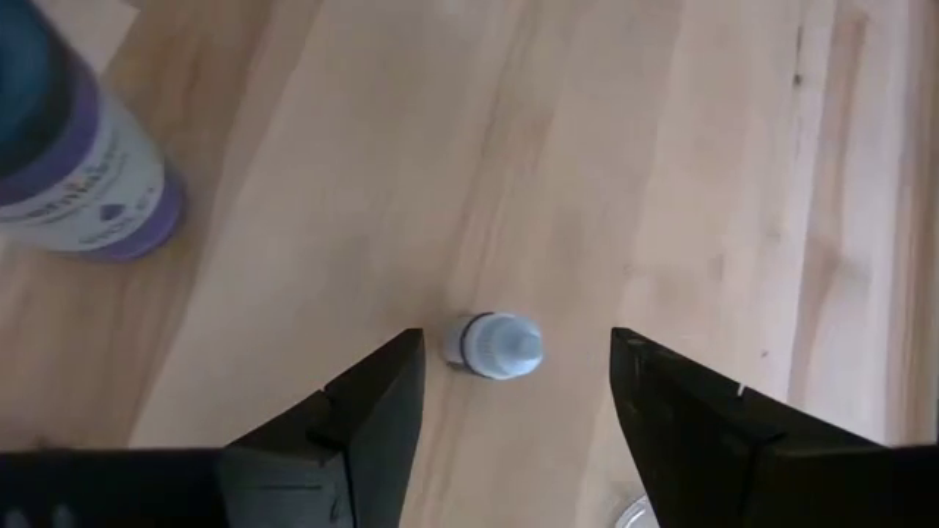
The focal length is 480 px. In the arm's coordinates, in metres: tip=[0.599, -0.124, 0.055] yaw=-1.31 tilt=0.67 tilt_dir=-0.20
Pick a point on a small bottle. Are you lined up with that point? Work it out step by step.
Small bottle: pixel (493, 345)
Where the gripper would land if it went straight down: (506, 348)
Offset right in the image ≈ -0.002 m
Offset up in the image ≈ 0.001 m
Image right, in the arm's axes = (cos(yaw), sin(yaw)) = (cos(-1.31), sin(-1.31)) = (0.258, -0.966)
Image up, in the arm's axes = (-sin(yaw), cos(yaw)) = (0.966, 0.258)
Move = offset right × image right + offset up × image up = -0.002 × (0.258, -0.966) + 0.001 × (0.966, 0.258) = (0.000, 0.002) m
Target = tip + move = (0.599, -0.124) + (0.000, 0.002) = (0.599, -0.122) m
Length of the move = √(0.000² + 0.002²) = 0.002 m
Lined up (within 0.02 m)? 0.002 < 0.02, so yes
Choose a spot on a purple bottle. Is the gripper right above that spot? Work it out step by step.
Purple bottle: pixel (74, 162)
Where the gripper would land if it went straight down: (506, 348)
Offset right in the image ≈ -0.085 m
Offset up in the image ≈ 0.027 m
Image right, in the arm's axes = (cos(yaw), sin(yaw)) = (cos(-1.31), sin(-1.31)) = (0.258, -0.966)
Image up, in the arm's axes = (-sin(yaw), cos(yaw)) = (0.966, 0.258)
Move = offset right × image right + offset up × image up = -0.085 × (0.258, -0.966) + 0.027 × (0.966, 0.258) = (0.004, 0.089) m
Target = tip + move = (0.599, -0.124) + (0.004, 0.089) = (0.603, -0.035) m
Length of the move = √(0.004² + 0.089²) = 0.089 m
Lined up (within 0.02 m)? 0.089 ≥ 0.02, so no
